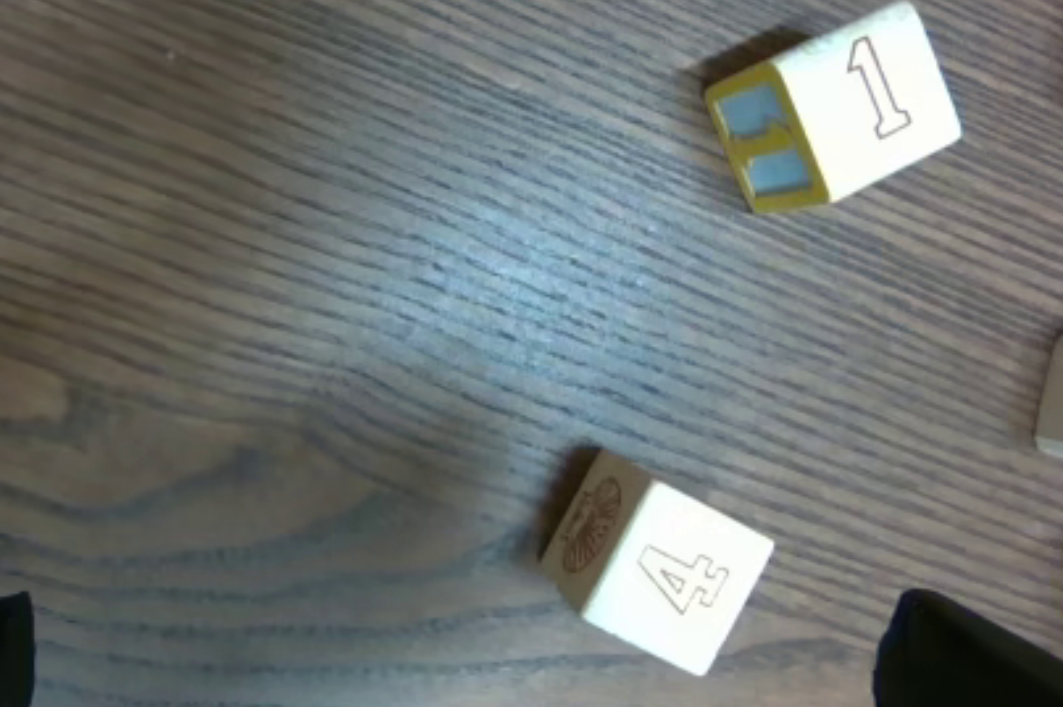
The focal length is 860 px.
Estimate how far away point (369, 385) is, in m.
0.183
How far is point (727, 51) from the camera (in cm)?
18.9
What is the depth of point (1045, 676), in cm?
7.1
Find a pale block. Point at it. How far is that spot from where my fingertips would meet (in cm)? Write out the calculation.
Where the fingertips would meet: at (414, 639), depth ≈ 9.5 cm
Pale block: at (656, 561), depth ≈ 16.2 cm
Ahead = object depth - fingertip depth = 16.2 - 9.5 = 6.7 cm
Right of the fingertips ≈ 4.5 cm
Down from the fingertips ≈ 0.9 cm
Total distance = √(ahead² + right² + down²) = √(6.7² + 4.5² + 0.9²) = 8.1 cm
